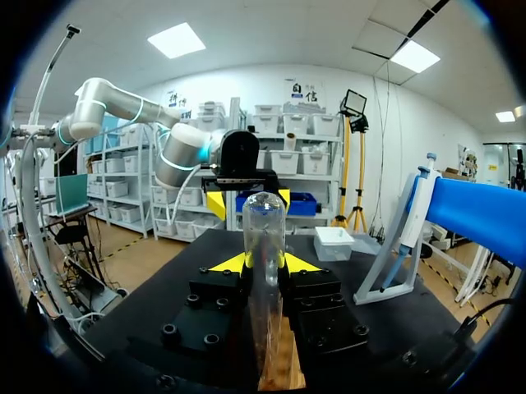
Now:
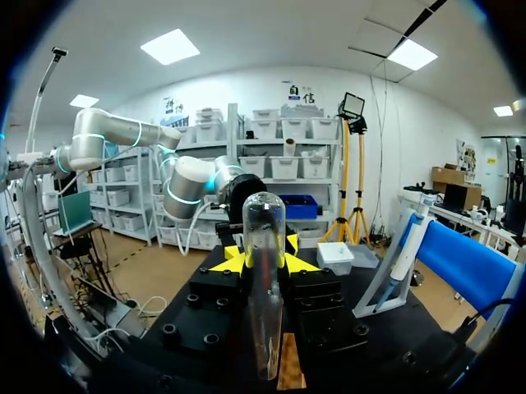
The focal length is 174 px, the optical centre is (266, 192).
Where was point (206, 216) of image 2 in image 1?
[204, 209]
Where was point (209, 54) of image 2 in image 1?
[215, 49]
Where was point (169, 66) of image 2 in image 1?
[175, 60]
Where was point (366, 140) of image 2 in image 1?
[368, 139]
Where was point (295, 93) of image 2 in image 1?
[298, 91]
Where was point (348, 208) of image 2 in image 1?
[347, 207]
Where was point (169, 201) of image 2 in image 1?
[162, 167]
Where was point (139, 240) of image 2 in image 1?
[135, 232]
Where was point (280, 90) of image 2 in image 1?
[283, 88]
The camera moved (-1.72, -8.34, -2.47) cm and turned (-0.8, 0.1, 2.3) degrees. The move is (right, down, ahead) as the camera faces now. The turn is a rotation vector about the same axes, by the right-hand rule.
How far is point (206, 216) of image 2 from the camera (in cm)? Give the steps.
In image 1: (204, 209)
Lens distortion: small
Corrected for the turn = (204, 209) rotated by (0.8, -0.1, -2.3) degrees = (204, 209)
Parallax in y = 209 - 216 = -7 px, too small to triangulate
Depth by eye ≈ 198.0 cm
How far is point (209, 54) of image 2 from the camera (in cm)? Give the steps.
In image 1: (215, 49)
Lens distortion: too large to triangulate
Depth by eye ≈ 164.9 cm
